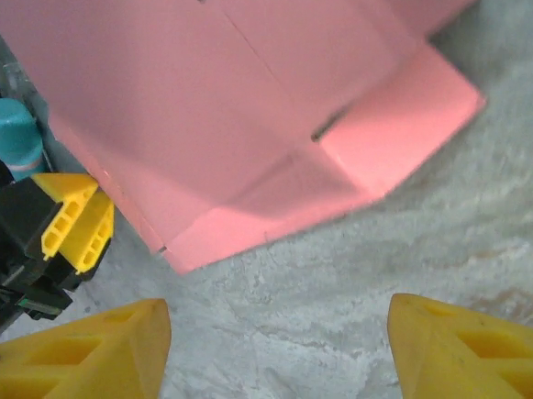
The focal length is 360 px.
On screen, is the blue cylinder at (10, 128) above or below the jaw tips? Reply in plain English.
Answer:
The blue cylinder at (10, 128) appears above the jaw tips in the image.
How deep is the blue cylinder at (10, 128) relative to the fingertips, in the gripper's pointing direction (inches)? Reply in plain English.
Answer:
The forward offset of the blue cylinder at (10, 128) from the gripper's fingertips along the approach axis is 10.0 inches.
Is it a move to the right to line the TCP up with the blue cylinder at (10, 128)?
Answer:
No.
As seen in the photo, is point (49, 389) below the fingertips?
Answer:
Yes.
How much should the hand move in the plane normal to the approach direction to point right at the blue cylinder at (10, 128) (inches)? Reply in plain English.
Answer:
The alignment correction needed for the blue cylinder at (10, 128) in the end effector's frame is 9.8 inches to the left and 1.1 inches down.
